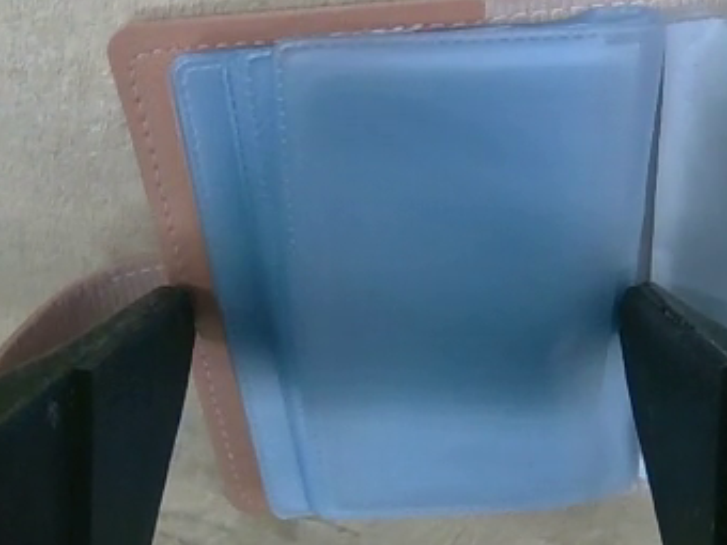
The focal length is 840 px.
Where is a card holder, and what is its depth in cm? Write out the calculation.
Pixel: (420, 201)
Opposite edges: (216, 295), (639, 252)
Apparent size = √((639 − 216)² + (295 − 252)²) = 425 px
Real size ≈ 7.5 cm
Depth = focal length × real size ÷ apparent size = 840 × 7.5 ÷ 425 = 14.8 cm
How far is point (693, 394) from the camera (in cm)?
11.2
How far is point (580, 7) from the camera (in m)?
0.129
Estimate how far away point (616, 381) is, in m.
0.156
